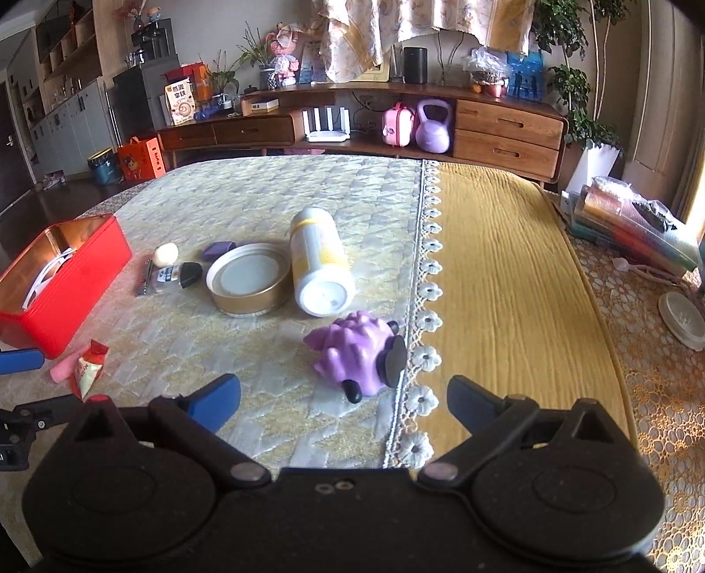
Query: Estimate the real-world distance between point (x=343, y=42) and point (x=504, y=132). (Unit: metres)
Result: 0.952 m
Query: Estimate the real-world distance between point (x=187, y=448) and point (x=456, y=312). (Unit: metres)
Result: 0.233 m
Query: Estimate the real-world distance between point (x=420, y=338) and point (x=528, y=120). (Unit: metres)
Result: 1.411 m
